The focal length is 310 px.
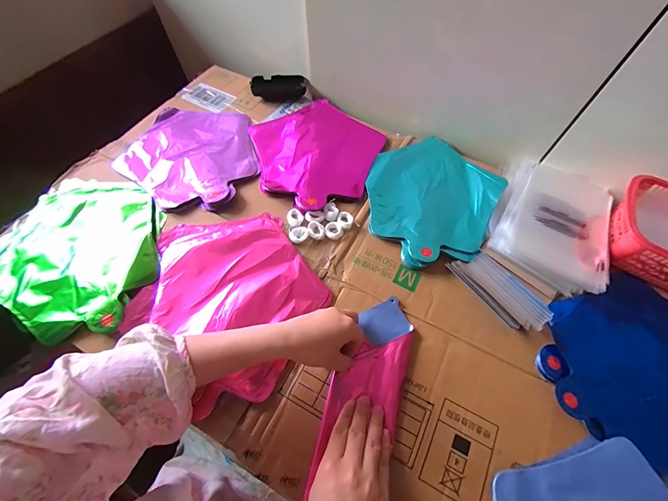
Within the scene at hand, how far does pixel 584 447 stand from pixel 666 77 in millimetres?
576

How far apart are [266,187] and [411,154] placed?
0.271 metres

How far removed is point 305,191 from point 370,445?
0.361m

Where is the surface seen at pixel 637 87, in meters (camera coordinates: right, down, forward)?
(0.509, -0.274, 0.512)

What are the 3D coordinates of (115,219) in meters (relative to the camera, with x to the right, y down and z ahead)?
(-0.357, -0.051, 0.498)

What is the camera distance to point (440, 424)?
1.178 feet

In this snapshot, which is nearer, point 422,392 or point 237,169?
point 422,392

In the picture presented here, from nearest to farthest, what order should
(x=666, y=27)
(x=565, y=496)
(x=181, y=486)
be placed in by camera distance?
1. (x=565, y=496)
2. (x=181, y=486)
3. (x=666, y=27)

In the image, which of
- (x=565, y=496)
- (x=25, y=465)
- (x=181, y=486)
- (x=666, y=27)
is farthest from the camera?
(x=666, y=27)

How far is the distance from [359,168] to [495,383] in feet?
1.252

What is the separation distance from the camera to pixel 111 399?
265mm

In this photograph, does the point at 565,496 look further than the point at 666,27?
No

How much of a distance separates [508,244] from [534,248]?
3.9cm

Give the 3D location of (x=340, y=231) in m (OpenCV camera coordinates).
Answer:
(0.009, -0.030, 0.476)

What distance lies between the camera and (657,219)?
0.455 metres

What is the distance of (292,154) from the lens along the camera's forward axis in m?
0.546

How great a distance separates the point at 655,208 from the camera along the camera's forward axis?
0.457 m

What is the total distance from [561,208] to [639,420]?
29.4 cm

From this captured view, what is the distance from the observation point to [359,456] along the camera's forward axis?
1.019ft

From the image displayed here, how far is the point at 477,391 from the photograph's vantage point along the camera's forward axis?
1.228 ft

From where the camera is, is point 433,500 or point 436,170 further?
point 436,170

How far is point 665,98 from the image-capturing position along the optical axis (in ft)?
1.638

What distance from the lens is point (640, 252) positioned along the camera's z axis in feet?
1.355
